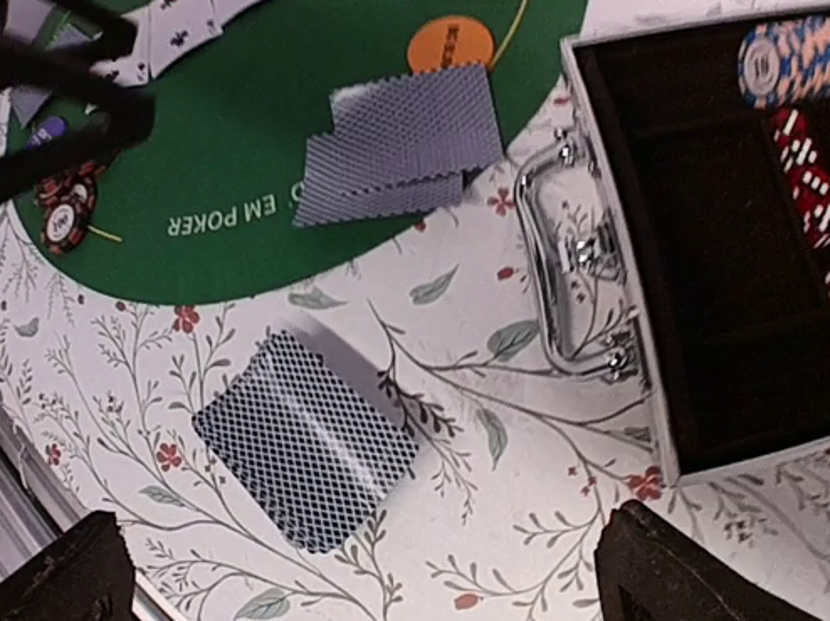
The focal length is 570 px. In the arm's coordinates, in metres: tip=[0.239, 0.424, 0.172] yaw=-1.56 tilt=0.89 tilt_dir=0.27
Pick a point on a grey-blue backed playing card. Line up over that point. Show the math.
Grey-blue backed playing card: pixel (315, 454)
Spot straight below the gripper: (475, 508)
Error right in the picture ≈ -0.062 m
Error up in the picture ≈ 0.026 m
Picture right, in the arm's axes = (cos(yaw), sin(yaw)) = (cos(-1.56), sin(-1.56)) = (0.011, -1.000)
Picture up, in the arm's axes = (-sin(yaw), cos(yaw)) = (1.000, 0.011)
Move = error right × picture right + error up × picture up = -0.062 × (0.011, -1.000) + 0.026 × (1.000, 0.011) = (0.025, 0.062) m
New position = tip + move = (0.239, 0.424) + (0.025, 0.062) = (0.264, 0.486) m
Length of the move = √(0.025² + 0.062²) = 0.067 m
Lined up before the move (within 0.02 m)? 0.067 ≥ 0.02, so no
